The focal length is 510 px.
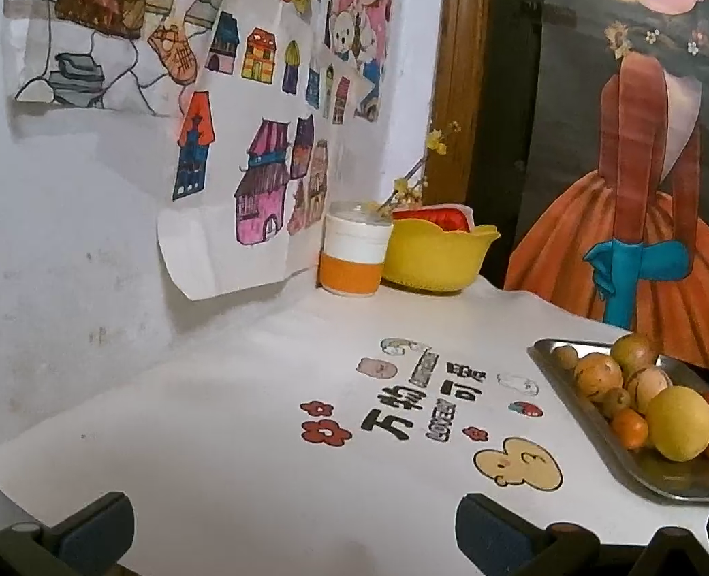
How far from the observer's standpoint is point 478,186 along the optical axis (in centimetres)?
102.2

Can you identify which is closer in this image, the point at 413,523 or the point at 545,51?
the point at 413,523

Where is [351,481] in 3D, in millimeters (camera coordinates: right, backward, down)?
(0, -247, 99)

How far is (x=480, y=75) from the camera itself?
78.5cm

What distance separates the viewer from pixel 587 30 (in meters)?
0.894

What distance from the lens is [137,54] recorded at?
26.1cm

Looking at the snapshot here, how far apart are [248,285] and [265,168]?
0.339 ft

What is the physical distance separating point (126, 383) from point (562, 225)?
3.055ft

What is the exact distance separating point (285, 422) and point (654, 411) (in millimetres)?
278

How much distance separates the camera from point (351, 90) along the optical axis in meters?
0.611

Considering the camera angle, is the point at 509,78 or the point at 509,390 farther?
the point at 509,78

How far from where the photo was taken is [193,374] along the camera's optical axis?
33.2cm

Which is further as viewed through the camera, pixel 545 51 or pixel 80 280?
pixel 545 51

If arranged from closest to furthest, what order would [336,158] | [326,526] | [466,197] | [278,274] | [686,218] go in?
[326,526] < [278,274] < [336,158] < [466,197] < [686,218]

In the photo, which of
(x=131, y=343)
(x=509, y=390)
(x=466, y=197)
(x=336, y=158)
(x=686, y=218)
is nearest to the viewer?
(x=131, y=343)

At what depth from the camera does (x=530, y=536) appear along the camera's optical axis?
0.308 feet

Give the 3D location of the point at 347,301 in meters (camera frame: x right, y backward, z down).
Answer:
(-0.008, -0.594, 0.016)

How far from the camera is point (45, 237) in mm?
228

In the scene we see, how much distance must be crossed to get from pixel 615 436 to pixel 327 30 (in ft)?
1.587

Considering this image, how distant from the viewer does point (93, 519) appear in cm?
9.5

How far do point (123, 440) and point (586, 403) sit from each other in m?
0.352

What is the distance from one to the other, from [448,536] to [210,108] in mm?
316

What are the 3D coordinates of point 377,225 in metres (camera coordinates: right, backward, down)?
(0.028, -0.597, -0.075)
